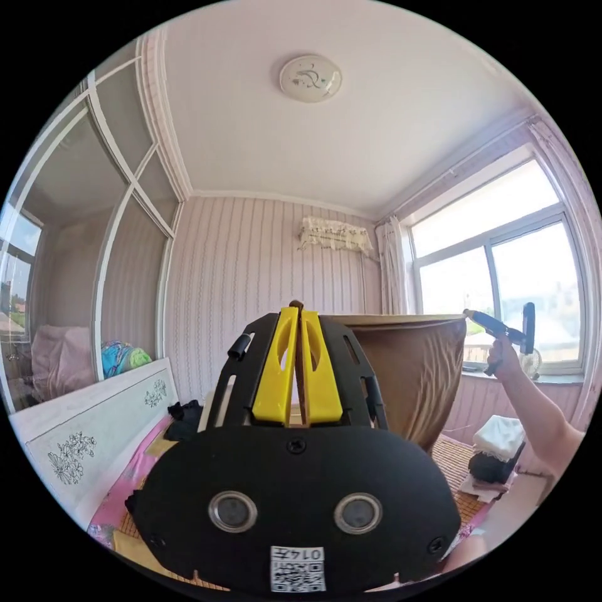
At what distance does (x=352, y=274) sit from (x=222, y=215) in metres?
1.997

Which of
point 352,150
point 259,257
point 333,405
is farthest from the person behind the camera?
point 259,257

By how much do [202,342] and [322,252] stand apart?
1.911 m

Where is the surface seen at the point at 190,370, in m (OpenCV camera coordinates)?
(-1.305, 0.724, 1.705)

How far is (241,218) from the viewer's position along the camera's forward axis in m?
2.104

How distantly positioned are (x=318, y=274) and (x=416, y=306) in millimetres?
1485

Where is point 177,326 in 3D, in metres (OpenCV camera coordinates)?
(-1.462, 0.224, 1.720)

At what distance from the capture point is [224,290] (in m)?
1.948

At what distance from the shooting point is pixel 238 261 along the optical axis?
2.040 metres

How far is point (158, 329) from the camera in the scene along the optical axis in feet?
5.018

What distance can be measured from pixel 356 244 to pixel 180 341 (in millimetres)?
2617

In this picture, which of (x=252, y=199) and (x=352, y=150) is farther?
(x=252, y=199)

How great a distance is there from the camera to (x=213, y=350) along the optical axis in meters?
1.822

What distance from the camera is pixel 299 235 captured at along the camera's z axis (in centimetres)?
232.7

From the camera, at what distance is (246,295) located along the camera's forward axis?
6.646 ft

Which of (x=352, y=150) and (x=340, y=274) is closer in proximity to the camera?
(x=352, y=150)

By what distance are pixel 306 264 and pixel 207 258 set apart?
126.7cm

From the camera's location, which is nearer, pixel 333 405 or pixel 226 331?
pixel 333 405

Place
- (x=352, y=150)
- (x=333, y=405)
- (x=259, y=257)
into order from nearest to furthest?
1. (x=333, y=405)
2. (x=352, y=150)
3. (x=259, y=257)

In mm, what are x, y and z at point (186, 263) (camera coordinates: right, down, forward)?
(-1434, -522, 1826)

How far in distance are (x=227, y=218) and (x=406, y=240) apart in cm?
255.9

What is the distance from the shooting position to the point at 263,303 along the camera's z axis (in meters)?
2.079

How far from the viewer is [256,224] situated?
85.11 inches
